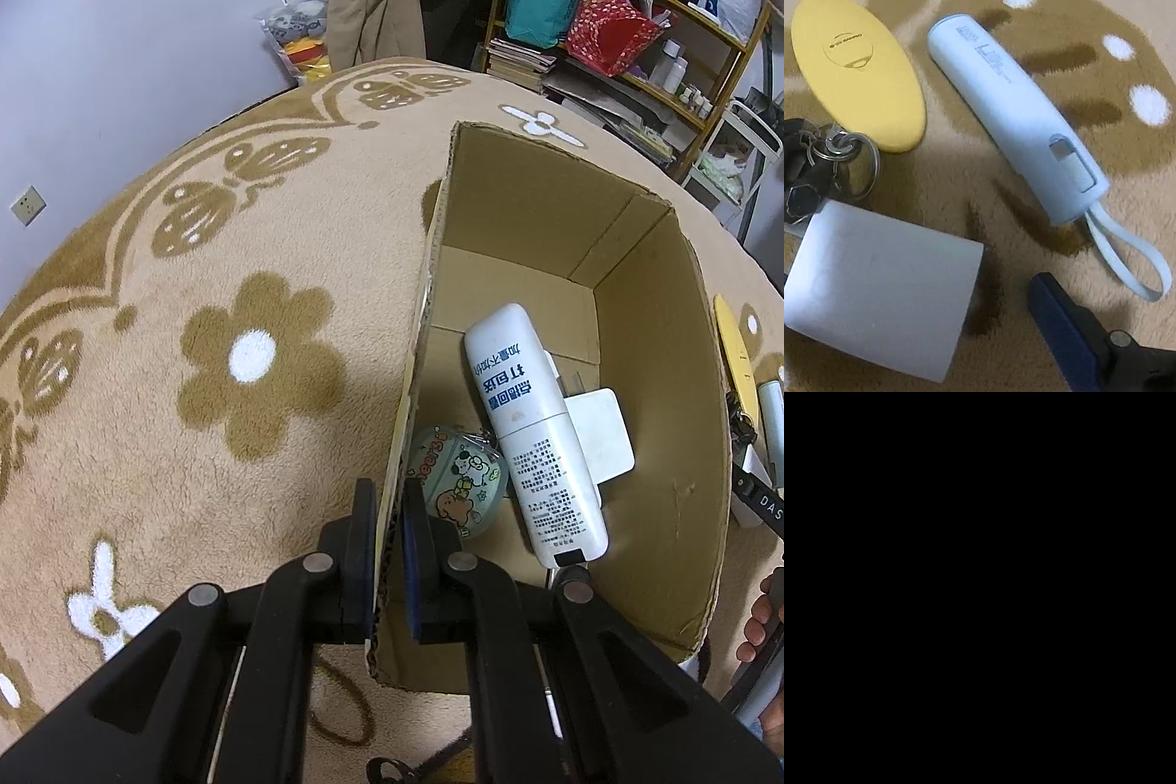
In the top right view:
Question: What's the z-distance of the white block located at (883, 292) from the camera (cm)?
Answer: 8.9 cm from the camera.

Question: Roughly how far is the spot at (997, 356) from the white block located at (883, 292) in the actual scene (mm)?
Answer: About 55 mm.

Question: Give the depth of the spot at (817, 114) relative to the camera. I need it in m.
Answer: About 0.128 m from the camera.

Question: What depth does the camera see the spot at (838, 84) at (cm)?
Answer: It's 12.6 cm away.

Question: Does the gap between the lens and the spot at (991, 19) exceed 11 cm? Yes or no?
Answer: Yes

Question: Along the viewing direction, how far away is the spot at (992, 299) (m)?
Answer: Estimated at 0.116 m.

